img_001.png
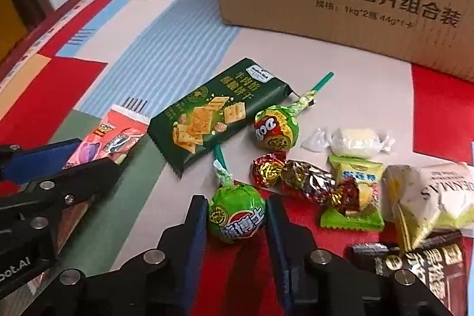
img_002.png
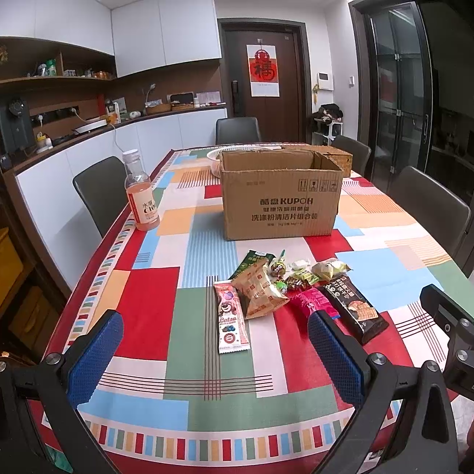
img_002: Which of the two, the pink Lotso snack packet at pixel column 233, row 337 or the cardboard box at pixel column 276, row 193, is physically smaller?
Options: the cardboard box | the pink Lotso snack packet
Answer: the pink Lotso snack packet
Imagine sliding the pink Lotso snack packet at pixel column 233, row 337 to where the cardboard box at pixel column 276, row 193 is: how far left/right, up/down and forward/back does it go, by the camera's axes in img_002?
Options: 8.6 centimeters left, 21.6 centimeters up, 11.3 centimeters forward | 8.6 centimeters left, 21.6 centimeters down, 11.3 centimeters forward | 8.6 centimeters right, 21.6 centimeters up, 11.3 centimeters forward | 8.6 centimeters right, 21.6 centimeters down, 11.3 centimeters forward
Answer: 8.6 centimeters right, 21.6 centimeters up, 11.3 centimeters forward
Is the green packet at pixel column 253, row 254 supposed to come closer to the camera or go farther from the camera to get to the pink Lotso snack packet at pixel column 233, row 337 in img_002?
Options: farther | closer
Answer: closer
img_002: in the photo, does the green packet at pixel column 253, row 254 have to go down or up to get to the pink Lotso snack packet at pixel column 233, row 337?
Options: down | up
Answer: down
